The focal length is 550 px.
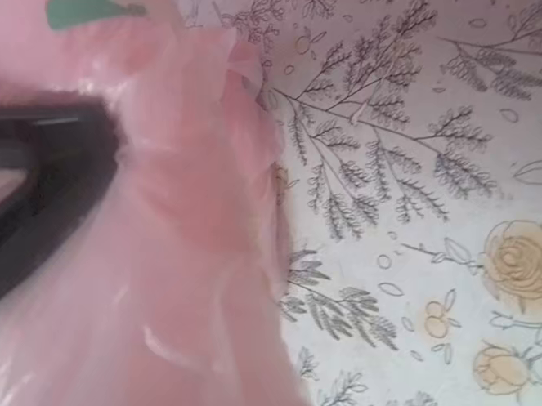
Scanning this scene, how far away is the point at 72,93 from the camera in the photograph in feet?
0.33

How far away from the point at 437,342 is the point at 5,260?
191 millimetres

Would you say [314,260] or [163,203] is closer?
[163,203]

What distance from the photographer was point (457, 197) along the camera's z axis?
0.24m

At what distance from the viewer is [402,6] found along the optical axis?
0.26 metres

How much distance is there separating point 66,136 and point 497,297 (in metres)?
0.18

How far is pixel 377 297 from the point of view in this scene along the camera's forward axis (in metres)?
0.26

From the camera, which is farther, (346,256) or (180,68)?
(346,256)

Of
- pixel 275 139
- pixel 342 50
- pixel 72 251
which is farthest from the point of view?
pixel 275 139

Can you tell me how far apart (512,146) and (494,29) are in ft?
0.14

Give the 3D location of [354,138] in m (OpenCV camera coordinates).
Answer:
(0.036, -0.029, 0.268)

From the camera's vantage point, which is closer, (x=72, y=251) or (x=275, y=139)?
(x=72, y=251)

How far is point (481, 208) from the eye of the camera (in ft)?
0.76

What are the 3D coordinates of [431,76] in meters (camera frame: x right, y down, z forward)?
(0.064, -0.050, 0.245)

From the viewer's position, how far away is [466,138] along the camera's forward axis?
0.770 ft

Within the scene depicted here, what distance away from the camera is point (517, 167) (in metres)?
0.22

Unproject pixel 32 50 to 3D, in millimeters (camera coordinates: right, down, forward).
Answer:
(-48, -29, 103)

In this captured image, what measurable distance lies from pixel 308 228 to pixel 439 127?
0.253 feet

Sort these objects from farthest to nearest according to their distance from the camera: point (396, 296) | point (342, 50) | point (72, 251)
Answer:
point (342, 50) → point (396, 296) → point (72, 251)

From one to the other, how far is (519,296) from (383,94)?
9.5 cm

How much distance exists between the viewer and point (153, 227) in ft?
0.32

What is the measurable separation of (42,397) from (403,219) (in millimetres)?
188

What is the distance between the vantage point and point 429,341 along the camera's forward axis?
24.2 cm
